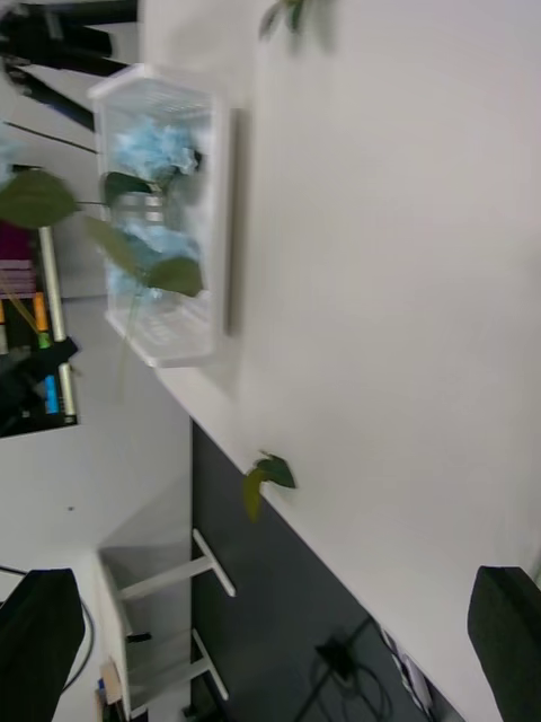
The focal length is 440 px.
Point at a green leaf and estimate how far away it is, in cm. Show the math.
Position in the image: (186, 276)
Endpoints: (149, 268), (201, 280)
Size in pixels = √((201 - 149)² + (280 - 268)²) = 53 px
Actual size ≈ 8.1 cm
Depth = focal length × actual size / size in pixels = 440 × 8.1 / 53 = 67.2 cm
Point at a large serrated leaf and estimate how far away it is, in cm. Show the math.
Position in the image: (113, 244)
Endpoints: (90, 216), (140, 273)
Size in pixels = √((140 - 90)² + (273 - 216)²) = 76 px
Actual size ≈ 11.3 cm
Depth = focal length × actual size / size in pixels = 440 × 11.3 / 76 = 65.4 cm
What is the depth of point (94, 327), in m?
2.32
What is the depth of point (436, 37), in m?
0.31
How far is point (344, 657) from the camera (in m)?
1.82
